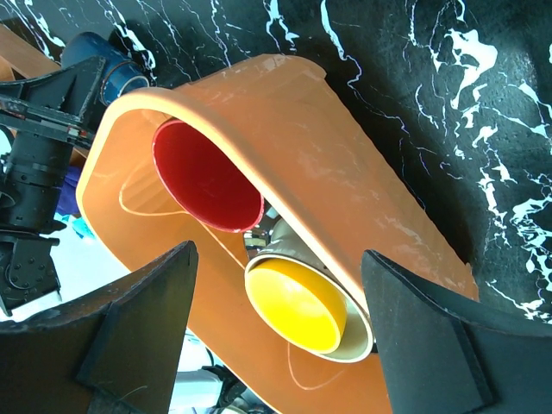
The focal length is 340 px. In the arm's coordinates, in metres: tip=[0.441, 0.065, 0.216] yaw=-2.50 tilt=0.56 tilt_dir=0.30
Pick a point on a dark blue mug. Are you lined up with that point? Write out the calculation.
Dark blue mug: at (123, 77)
Where the gripper would land: (400, 99)
Offset right in the picture ≈ -0.293 m
Offset up in the picture ≈ -0.013 m, ignoring height (the point only appears above the landing spot because of the viewpoint)
Picture right, in the arm's axes = (cos(yaw), sin(yaw)) = (cos(-2.50), sin(-2.50)) = (-0.801, -0.598)
Picture up, in the arm's axes = (-sin(yaw), cos(yaw)) = (0.598, -0.801)
Move = offset right × picture right + offset up × picture up = -0.293 × (-0.801, -0.598) + (-0.013) × (0.598, -0.801) = (0.227, 0.186) m
New position = tip + move = (0.441, 0.065) + (0.227, 0.186) = (0.668, 0.251) m
Distance to move = √(0.227² + 0.186²) = 0.293 m
Lined up (within 0.02 m)? 0.293 ≥ 0.02, so no
